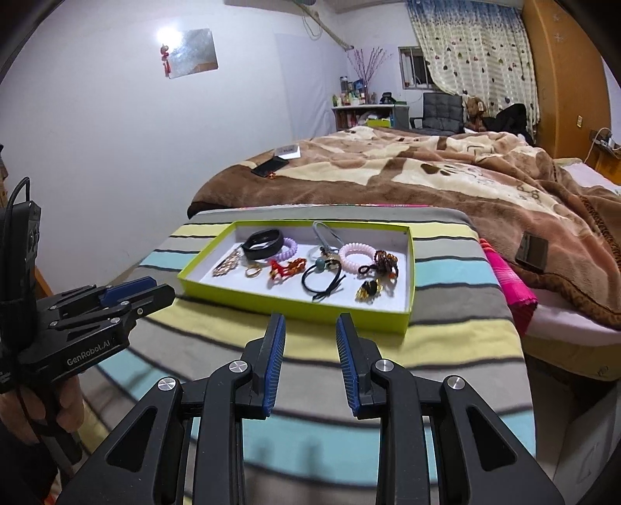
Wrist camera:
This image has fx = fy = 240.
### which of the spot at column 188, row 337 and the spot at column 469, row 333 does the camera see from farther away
the spot at column 188, row 337

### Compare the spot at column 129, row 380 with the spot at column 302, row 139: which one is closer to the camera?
the spot at column 129, row 380

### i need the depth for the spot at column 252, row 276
306 mm

